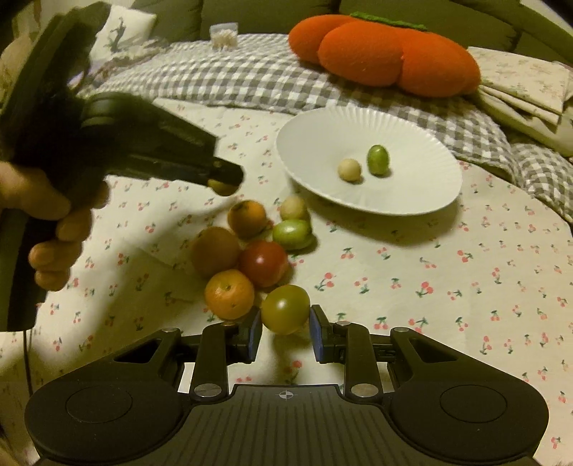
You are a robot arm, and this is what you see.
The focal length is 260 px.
Report the point-to-point distance between pixel x=196, y=211 and pixel x=443, y=353. Answer in cm. Number only.

24.8

Can you tell how far pixel x=62, y=262 is from the camera? Answer in cm. Number only.

11.2

Is pixel x=116, y=145 nearer than 6.3cm to the camera or not? (Y/N)

N

What depth does the camera see pixel x=445, y=48 at? Answer in cm. Number only.

26.2

